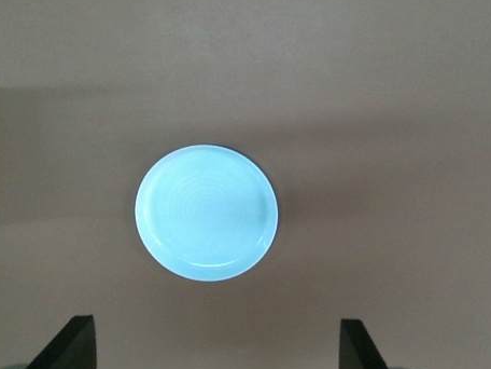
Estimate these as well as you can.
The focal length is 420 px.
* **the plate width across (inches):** 7.4
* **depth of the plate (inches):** 21.9
